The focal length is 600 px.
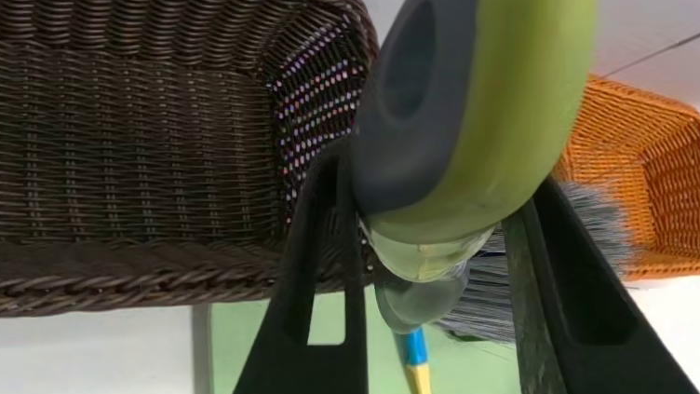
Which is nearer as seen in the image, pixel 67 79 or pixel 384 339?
pixel 67 79

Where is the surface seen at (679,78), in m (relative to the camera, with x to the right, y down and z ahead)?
(0.337, -0.120, 0.590)

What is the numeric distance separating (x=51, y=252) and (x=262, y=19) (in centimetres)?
19.2

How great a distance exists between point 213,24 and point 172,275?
7.07 inches

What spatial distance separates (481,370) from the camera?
20.33 inches

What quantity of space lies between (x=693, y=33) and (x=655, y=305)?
336 mm

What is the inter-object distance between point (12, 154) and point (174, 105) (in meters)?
0.104

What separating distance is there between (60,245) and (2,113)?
0.086 meters

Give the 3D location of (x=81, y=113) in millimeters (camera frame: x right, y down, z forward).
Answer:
(-167, -53, 381)

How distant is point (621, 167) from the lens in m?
0.693

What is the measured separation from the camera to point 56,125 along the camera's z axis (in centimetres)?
37.2

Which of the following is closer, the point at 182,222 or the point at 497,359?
the point at 182,222

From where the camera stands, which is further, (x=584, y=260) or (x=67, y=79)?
(x=67, y=79)

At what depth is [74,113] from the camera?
379 mm

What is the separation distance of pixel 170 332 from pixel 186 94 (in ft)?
0.527

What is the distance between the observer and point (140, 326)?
1.252 feet

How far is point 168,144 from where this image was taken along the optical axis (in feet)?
1.337

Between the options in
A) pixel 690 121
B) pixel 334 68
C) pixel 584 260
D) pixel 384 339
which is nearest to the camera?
pixel 584 260

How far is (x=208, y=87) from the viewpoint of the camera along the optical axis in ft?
1.418

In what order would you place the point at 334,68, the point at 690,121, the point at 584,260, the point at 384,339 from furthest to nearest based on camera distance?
the point at 690,121, the point at 384,339, the point at 334,68, the point at 584,260

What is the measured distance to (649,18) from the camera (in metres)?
0.464

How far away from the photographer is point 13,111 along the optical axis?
0.360m

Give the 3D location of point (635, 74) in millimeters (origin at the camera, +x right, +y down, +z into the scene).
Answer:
(281, -121, 572)
